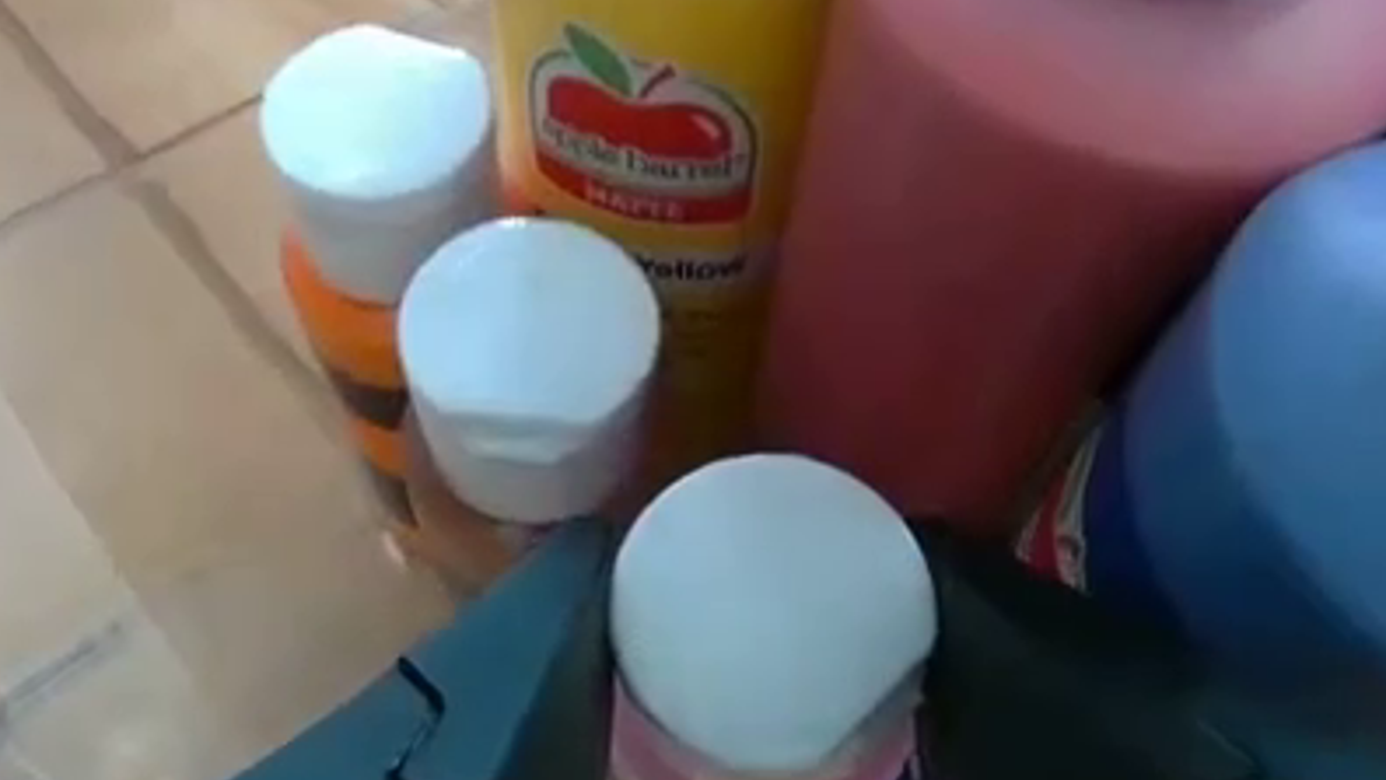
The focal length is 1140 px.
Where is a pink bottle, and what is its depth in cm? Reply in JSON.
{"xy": [1135, 12], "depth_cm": 8.6}
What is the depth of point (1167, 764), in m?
0.06
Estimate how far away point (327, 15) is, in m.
0.28
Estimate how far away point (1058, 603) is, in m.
0.09
